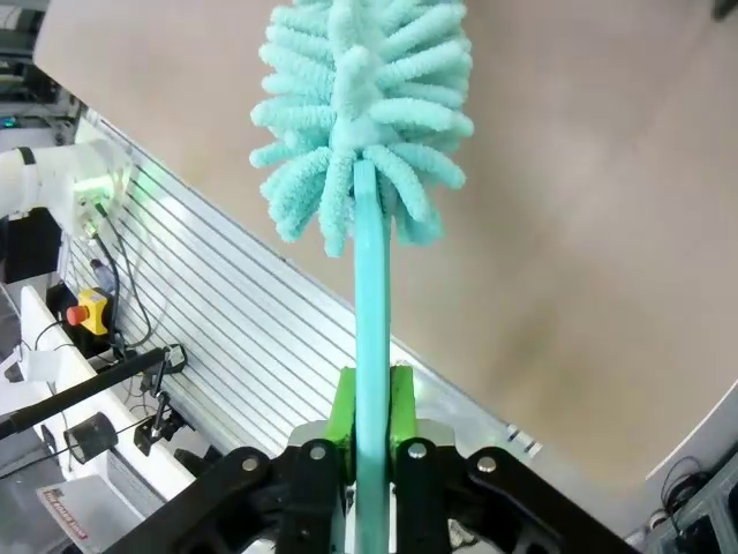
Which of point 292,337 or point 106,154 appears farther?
point 106,154

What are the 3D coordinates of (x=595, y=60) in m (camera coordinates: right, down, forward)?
(0.187, -0.185, 0.273)

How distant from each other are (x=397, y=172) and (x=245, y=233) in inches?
21.29

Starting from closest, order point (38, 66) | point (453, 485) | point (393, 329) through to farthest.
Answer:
point (453, 485), point (393, 329), point (38, 66)

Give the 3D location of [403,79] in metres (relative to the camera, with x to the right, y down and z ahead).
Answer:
(0.010, -0.061, 0.112)

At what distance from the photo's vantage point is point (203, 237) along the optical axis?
0.645m

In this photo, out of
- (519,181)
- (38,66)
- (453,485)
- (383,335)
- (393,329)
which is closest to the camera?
(453,485)

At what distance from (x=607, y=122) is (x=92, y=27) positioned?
2.379ft

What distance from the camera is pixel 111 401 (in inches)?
28.08

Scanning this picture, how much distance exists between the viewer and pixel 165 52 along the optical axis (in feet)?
1.398

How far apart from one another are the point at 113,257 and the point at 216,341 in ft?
1.022

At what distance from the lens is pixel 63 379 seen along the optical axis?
774 mm

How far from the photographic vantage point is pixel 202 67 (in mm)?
411

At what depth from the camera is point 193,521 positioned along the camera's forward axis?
77 mm

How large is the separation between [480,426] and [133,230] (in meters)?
0.696

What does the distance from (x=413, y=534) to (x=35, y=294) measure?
106.6 cm

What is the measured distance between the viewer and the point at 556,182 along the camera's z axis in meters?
0.312

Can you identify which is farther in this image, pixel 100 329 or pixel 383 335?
pixel 100 329

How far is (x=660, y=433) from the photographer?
1.038 ft

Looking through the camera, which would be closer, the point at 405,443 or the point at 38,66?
the point at 405,443

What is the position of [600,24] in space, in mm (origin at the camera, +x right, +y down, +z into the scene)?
(193, -217, 261)

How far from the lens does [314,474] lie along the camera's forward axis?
9.5cm

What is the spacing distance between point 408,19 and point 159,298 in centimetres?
73.8
